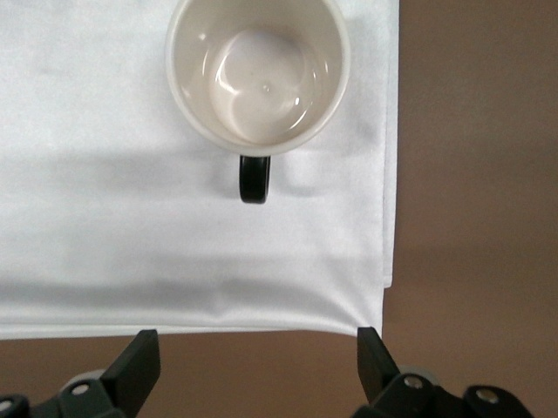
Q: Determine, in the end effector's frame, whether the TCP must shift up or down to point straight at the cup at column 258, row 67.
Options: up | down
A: up
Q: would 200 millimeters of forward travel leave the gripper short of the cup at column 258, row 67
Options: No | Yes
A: No
